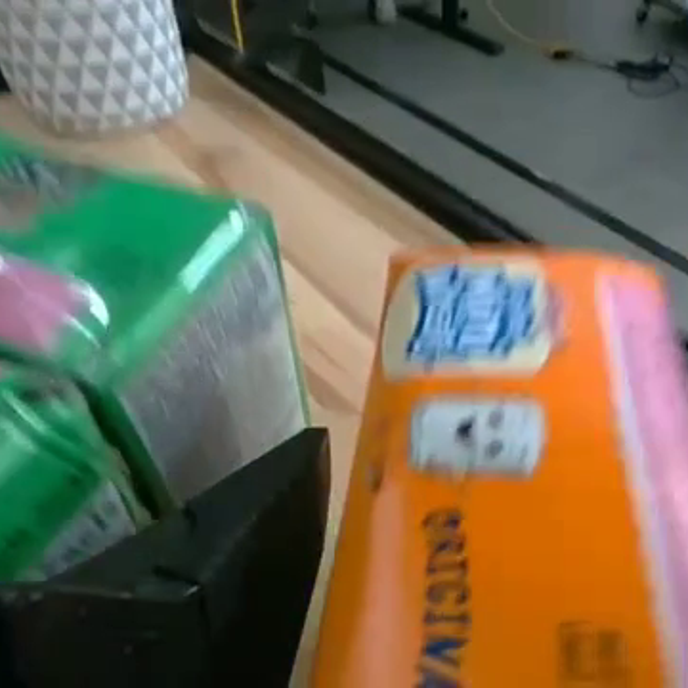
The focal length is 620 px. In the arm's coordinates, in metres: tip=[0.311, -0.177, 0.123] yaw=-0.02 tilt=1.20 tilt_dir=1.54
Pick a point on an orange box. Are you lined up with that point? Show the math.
Orange box: pixel (555, 480)
Where the gripper would land, going straight down: (484, 451)
Gap right in the image: about 0.002 m
Gap up in the image: about -0.030 m
Image right, in the arm's axes = (cos(yaw), sin(yaw)) = (cos(-0.02), sin(-0.02)) = (1.000, -0.020)
Image up, in the arm's axes = (-sin(yaw), cos(yaw)) = (0.020, 1.000)
Move = gap right * image right + gap up * image up = 0.002 * (1.000, -0.020) + (-0.030) * (0.020, 1.000) = (0.001, -0.030) m
Goal = tip + move = (0.311, -0.177) + (0.001, -0.030) = (0.312, -0.207) m
Length of the move = sqrt(0.001^2 + (-0.030)^2) = 0.030 m
Lined up (within 0.02 m)? 0.030 >= 0.02, so no
